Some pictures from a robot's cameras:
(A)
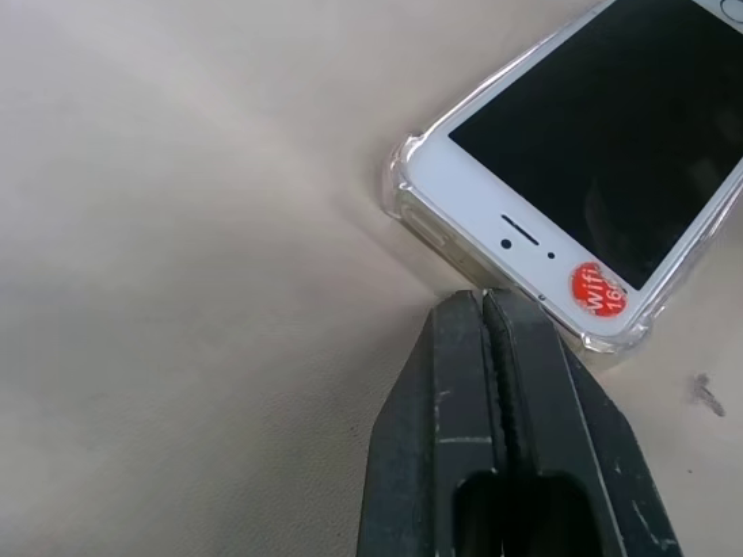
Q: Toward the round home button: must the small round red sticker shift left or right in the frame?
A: Right
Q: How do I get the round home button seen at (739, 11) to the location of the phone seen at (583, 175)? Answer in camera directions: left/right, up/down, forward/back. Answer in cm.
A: Left 5.2cm / down 5.2cm / back 3.0cm
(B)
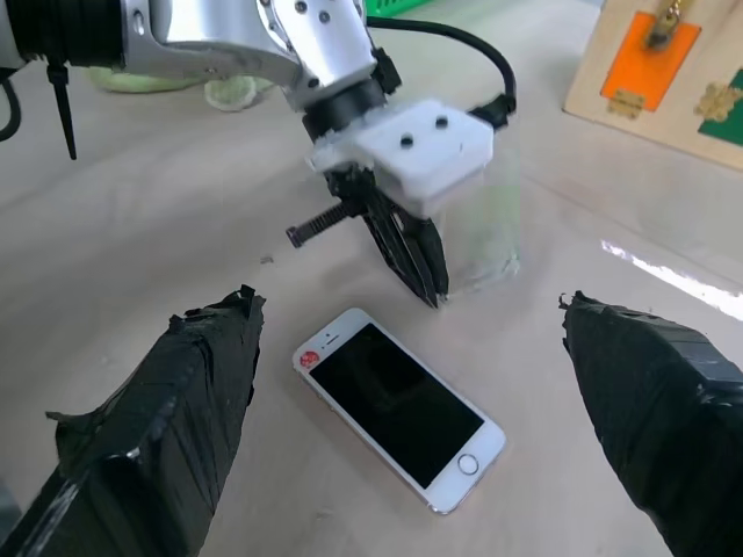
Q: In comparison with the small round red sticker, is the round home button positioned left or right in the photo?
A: Right
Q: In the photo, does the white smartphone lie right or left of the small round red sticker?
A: Right
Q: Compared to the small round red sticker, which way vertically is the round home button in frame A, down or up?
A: Up
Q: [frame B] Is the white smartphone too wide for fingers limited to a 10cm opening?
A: No
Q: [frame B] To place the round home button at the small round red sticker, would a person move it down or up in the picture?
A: Up
